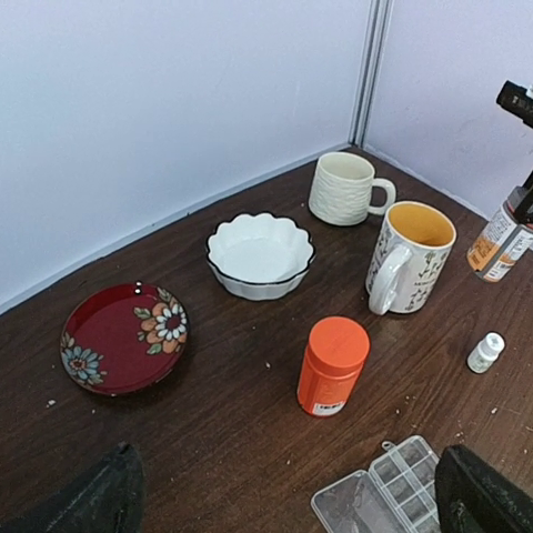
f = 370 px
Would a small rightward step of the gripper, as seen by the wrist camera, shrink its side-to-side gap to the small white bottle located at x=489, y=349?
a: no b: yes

b

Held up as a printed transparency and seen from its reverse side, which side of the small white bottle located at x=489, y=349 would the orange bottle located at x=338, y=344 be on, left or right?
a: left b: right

b

